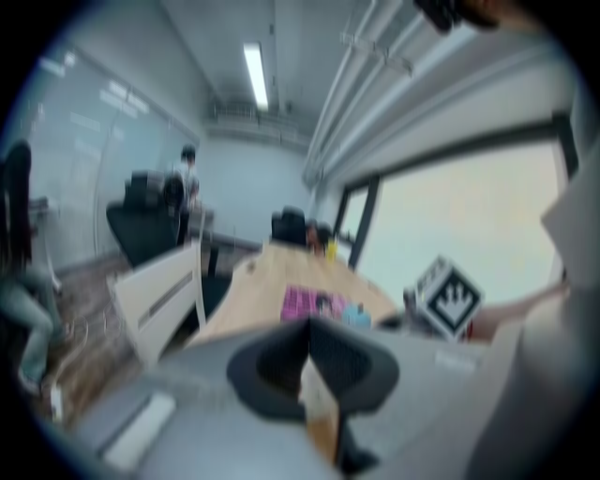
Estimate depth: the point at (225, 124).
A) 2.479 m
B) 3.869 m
A) 2.479 m
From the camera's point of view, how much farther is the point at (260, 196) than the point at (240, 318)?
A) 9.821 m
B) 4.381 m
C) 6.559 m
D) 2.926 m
D) 2.926 m
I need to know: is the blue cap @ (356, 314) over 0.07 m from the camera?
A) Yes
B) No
A) Yes
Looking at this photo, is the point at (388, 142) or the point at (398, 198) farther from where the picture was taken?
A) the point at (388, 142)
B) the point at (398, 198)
B) the point at (398, 198)
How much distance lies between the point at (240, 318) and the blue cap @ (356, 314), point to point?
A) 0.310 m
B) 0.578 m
A) 0.310 m
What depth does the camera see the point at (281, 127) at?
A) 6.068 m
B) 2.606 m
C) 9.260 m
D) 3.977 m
B) 2.606 m
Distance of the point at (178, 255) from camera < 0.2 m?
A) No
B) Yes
A) No
